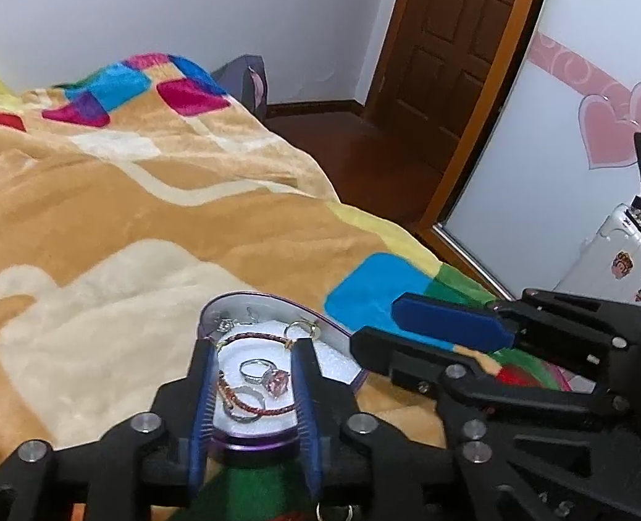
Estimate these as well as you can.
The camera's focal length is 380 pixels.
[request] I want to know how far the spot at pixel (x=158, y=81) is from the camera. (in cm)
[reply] 59.0 centimeters.
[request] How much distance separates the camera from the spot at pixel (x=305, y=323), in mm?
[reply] 231 millimeters.
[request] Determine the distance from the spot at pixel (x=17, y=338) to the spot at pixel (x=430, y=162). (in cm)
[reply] 202.5 centimeters.
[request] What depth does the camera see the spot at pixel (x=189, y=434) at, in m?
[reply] 0.076 meters.
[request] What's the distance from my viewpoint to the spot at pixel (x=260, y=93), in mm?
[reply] 1367 millimeters.
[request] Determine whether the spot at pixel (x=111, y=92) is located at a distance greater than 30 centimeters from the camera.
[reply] Yep.
